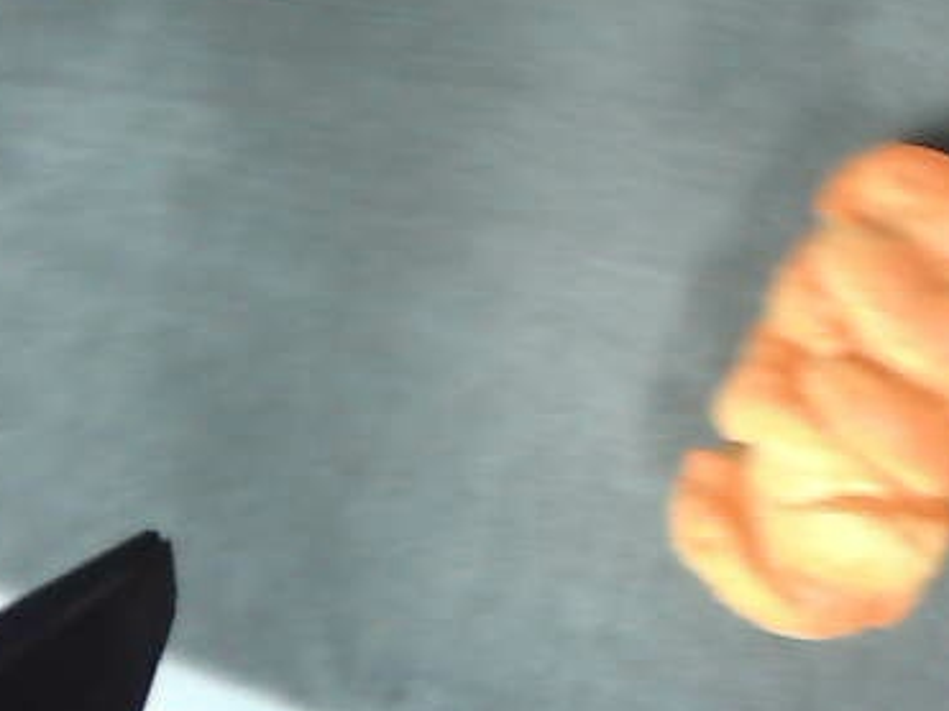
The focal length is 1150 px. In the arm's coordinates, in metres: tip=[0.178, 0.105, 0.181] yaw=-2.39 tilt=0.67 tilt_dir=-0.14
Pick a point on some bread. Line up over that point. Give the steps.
Bread: pixel (883, 390)
Spot straight below the gripper: (858, 512)
Gap right in the image: about 0.005 m
Gap up in the image: about 0.024 m
Image right, in the arm's axes = (cos(yaw), sin(yaw)) = (cos(-2.39), sin(-2.39)) = (-0.731, -0.683)
Image up, in the arm's axes = (-sin(yaw), cos(yaw)) = (0.683, -0.731)
Move = gap right * image right + gap up * image up = 0.005 * (-0.731, -0.683) + 0.024 * (0.683, -0.731) = (0.013, -0.021) m
Target = tip + move = (0.178, 0.105) + (0.013, -0.021) = (0.191, 0.084) m
Length of the move = sqrt(0.013^2 + (-0.021)^2) = 0.025 m
Lined up before moving (within 0.02 m)? 0.025 >= 0.02, so no
